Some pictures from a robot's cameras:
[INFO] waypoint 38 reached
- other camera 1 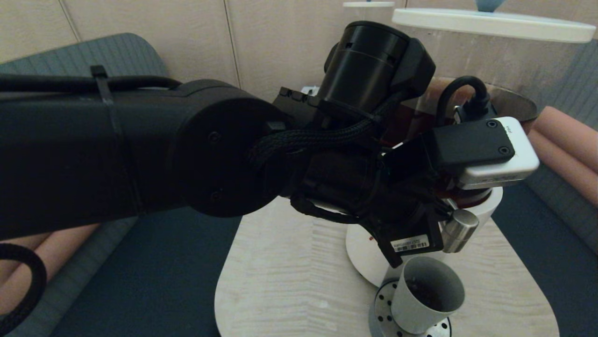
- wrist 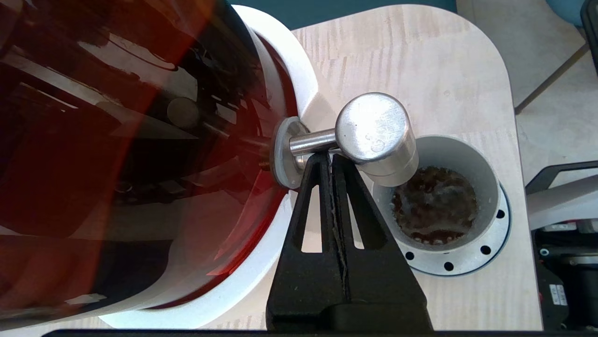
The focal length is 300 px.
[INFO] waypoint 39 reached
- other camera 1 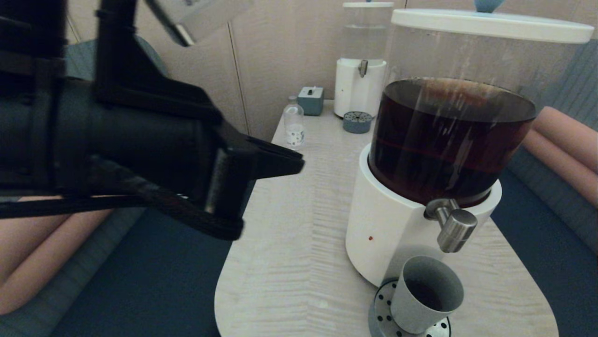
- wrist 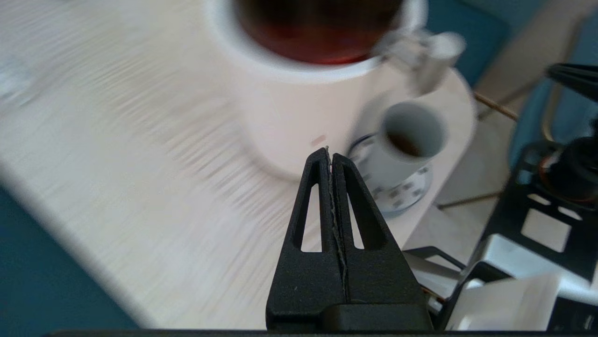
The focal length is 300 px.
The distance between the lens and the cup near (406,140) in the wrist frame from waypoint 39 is sixteen inches.
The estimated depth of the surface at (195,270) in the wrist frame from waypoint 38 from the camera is five inches.
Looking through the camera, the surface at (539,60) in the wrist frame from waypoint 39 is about forty-five inches away.
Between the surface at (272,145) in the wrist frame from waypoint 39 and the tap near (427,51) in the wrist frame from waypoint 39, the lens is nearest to the tap near (427,51) in the wrist frame from waypoint 39.
